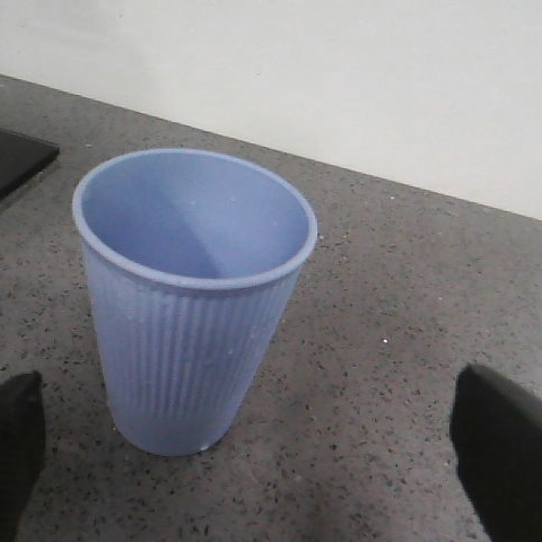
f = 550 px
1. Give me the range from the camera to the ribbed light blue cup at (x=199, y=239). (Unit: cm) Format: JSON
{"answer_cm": 23.8}
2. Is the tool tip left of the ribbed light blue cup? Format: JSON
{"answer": false}
